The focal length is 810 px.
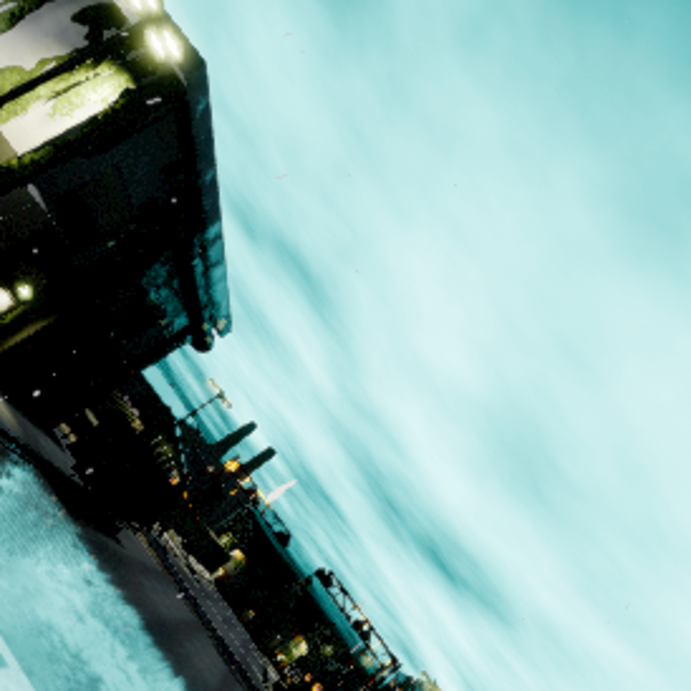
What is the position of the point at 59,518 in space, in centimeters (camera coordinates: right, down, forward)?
(-940, 575, 2592)

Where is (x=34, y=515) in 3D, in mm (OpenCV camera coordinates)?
(-8672, 4803, 21977)

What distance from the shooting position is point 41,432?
35614 millimetres

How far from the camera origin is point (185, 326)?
42183 mm

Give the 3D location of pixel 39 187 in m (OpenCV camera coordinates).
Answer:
(-9.04, -4.51, 24.06)

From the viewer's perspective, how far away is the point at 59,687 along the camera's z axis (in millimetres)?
13388

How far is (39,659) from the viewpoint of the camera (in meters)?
13.4

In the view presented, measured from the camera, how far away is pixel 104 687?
16.4 m

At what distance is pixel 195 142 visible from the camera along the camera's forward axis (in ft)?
86.2

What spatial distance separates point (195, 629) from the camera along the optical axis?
152ft

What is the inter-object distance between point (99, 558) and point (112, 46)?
17116 millimetres

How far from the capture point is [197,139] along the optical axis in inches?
1033

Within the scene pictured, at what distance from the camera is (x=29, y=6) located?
957 inches
